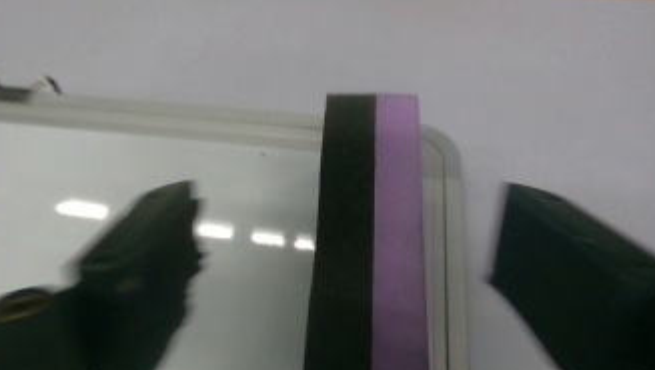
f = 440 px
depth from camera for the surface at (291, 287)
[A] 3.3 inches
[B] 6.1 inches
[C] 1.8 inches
B
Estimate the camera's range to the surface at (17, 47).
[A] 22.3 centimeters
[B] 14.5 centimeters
A
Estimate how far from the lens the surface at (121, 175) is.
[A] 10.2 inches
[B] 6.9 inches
B
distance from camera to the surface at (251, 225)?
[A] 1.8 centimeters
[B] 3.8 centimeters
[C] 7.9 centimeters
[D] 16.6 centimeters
D
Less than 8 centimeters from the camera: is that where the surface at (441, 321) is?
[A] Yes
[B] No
B
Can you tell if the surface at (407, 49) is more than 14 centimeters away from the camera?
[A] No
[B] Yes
B
